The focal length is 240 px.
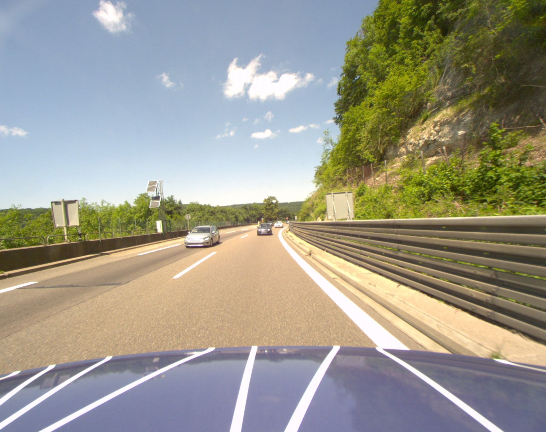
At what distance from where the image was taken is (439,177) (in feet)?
34.6

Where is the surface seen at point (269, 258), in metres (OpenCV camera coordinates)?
(-0.20, 1.92, 10.93)

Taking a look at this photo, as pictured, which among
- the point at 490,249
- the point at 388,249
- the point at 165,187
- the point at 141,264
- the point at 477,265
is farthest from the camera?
the point at 165,187

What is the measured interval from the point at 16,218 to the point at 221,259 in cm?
1348

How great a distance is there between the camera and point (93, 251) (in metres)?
12.1

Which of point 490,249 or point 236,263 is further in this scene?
point 236,263

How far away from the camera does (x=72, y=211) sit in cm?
1084

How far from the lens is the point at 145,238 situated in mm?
18384

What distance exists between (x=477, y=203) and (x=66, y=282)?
13001mm

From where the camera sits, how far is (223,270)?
8.49 metres

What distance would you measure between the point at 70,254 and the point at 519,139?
799 inches

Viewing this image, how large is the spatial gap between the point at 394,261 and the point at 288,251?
27.7 ft

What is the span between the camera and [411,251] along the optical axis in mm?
4733

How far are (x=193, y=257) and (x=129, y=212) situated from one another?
21.1 meters

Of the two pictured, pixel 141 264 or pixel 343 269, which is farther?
pixel 141 264

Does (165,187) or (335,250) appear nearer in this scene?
(335,250)

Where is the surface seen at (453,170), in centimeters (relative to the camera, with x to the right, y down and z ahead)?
(702, -175, 1020)

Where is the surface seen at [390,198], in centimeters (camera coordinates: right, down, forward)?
(651, -92, 1422)

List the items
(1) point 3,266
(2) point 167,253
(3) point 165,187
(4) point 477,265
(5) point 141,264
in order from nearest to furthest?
(4) point 477,265
(1) point 3,266
(5) point 141,264
(2) point 167,253
(3) point 165,187

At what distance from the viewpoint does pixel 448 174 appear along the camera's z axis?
32.8 ft

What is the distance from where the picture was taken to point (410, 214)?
968cm

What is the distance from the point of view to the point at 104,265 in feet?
32.4

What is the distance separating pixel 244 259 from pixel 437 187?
27.3 feet
